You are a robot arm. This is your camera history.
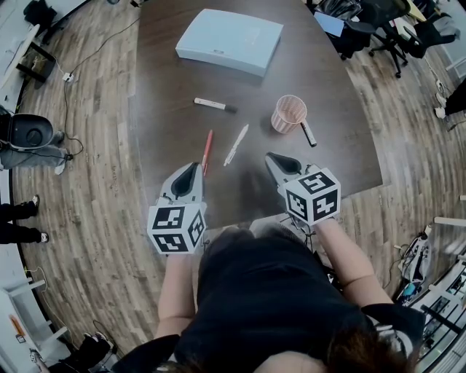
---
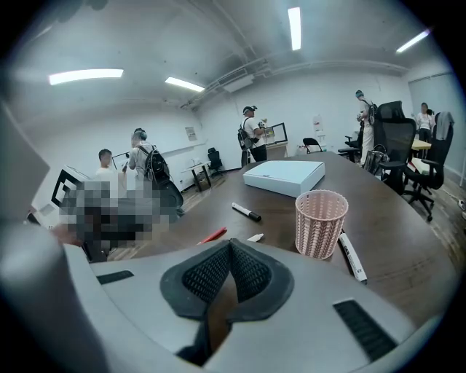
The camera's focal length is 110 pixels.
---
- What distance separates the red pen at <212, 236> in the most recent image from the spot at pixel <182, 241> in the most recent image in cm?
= 10
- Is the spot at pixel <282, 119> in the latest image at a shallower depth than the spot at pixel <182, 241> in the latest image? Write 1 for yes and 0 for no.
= 0
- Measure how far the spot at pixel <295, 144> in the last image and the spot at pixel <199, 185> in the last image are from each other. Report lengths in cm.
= 336
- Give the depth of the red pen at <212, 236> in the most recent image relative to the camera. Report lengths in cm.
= 28
